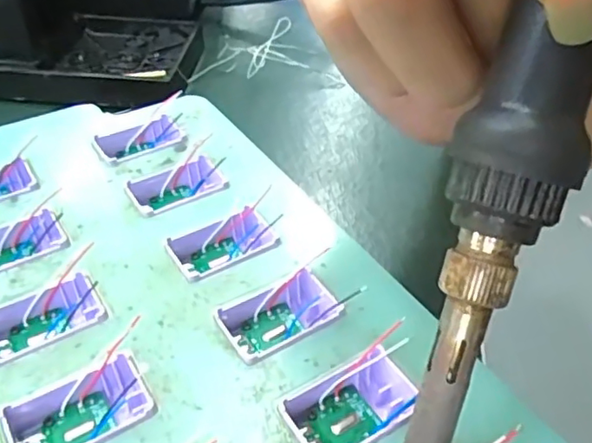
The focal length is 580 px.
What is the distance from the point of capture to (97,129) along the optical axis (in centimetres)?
21.5

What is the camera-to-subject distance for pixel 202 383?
14.0 cm

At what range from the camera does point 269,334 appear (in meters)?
0.161

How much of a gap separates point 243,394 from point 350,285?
0.149 ft

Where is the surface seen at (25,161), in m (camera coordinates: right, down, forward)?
(-0.095, -0.021, 0.202)

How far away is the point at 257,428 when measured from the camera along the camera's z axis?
0.132m

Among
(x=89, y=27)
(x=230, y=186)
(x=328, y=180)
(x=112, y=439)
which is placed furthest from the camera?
(x=89, y=27)

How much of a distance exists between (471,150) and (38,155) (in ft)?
0.516

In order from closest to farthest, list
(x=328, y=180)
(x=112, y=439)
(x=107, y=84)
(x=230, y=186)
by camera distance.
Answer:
(x=112, y=439) → (x=230, y=186) → (x=328, y=180) → (x=107, y=84)

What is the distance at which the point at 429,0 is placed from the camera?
0.105m

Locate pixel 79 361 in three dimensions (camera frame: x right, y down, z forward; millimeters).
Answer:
(-54, 35, 143)

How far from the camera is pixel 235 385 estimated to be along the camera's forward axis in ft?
0.460

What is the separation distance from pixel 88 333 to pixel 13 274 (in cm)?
3.3

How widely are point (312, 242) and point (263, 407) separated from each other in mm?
57

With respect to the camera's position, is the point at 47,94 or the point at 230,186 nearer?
the point at 230,186

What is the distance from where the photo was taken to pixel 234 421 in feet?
0.436

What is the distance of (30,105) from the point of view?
286 millimetres

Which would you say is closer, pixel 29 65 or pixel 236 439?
pixel 236 439

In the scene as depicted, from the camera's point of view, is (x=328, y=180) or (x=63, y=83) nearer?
(x=328, y=180)

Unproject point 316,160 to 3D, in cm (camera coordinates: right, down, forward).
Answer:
(0.9, -2.7, 25.6)

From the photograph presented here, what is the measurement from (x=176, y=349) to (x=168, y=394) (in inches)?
0.50

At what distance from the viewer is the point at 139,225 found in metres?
0.181
